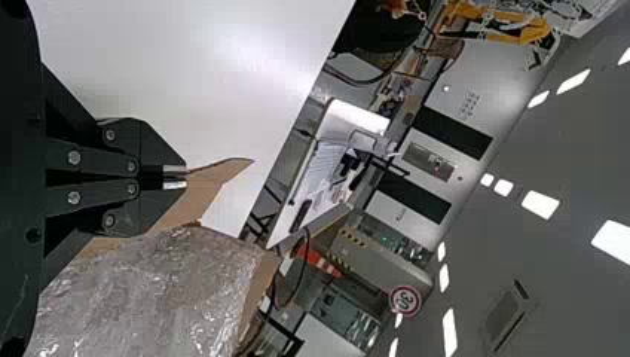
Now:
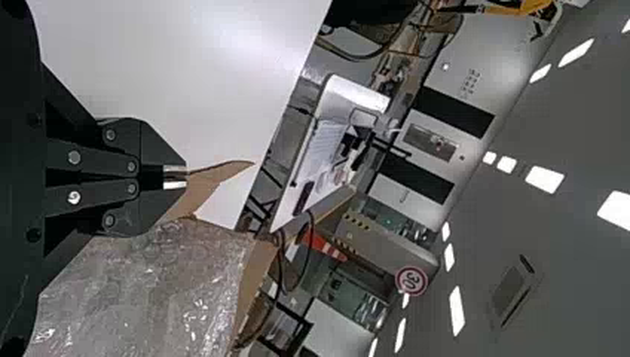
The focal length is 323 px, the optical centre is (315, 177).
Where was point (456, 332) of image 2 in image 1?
[449, 354]
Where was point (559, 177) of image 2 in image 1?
[555, 203]
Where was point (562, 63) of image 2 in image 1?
[560, 90]
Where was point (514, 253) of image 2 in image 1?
[509, 278]
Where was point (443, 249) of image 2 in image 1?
[438, 269]
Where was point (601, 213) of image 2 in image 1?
[595, 242]
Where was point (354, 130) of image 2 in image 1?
[353, 151]
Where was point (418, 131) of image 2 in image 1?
[417, 150]
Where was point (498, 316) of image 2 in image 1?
[491, 340]
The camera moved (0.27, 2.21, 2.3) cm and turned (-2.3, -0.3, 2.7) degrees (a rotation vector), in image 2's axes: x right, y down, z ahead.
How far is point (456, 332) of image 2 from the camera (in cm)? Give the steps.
Same point in image 1: (449, 354)
Lens distortion: small
With the camera's turn undone = (449, 354) rotated by (2.3, 0.3, -2.7) degrees = (456, 332)
Disparity in x = 456 − 456 = 0 px, too small to triangulate
Depth ≈ 468.1 cm
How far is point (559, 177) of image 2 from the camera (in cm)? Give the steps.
Same point in image 1: (555, 203)
Lens distortion: small
With the camera's turn undone = (555, 203) rotated by (2.3, 0.3, -2.7) degrees = (558, 179)
Disparity in y = 179 − 177 = 2 px, too small to triangulate
Depth ≈ 411.1 cm
